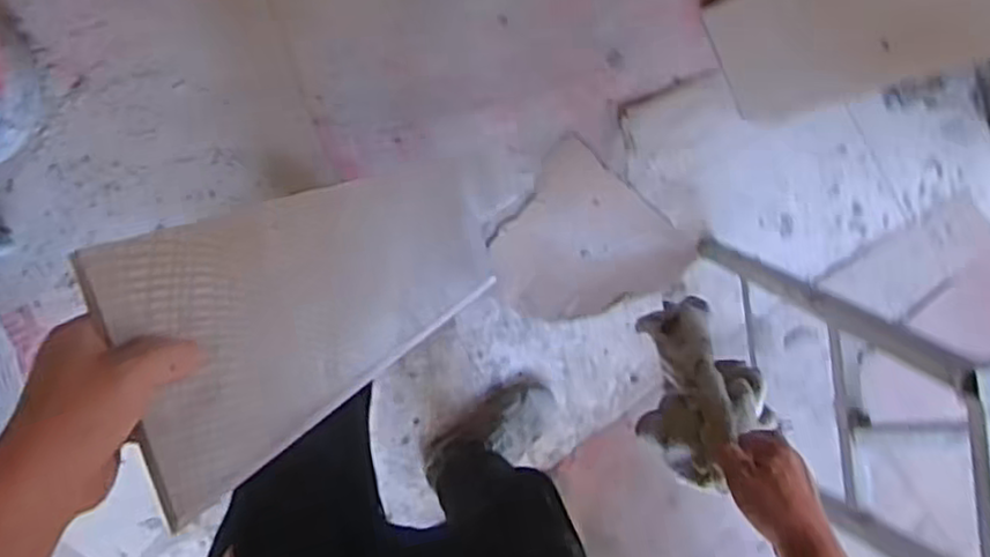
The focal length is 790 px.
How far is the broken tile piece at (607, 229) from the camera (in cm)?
139.0
